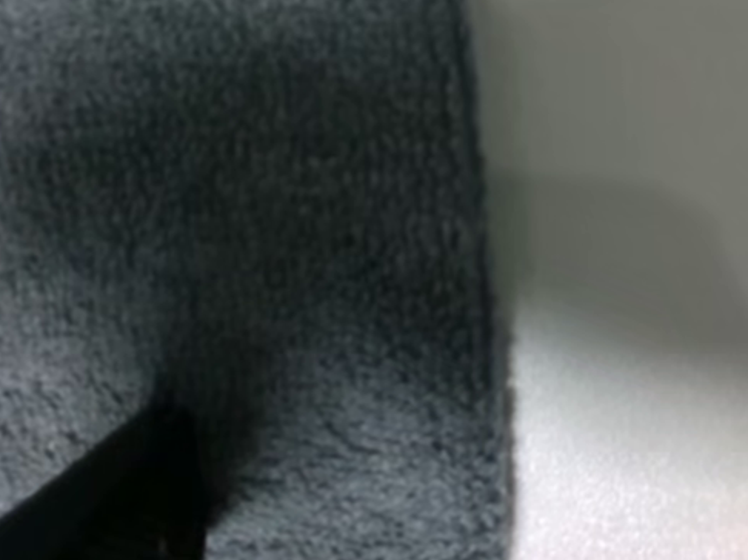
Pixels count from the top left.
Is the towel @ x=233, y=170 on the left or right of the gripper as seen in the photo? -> Left.
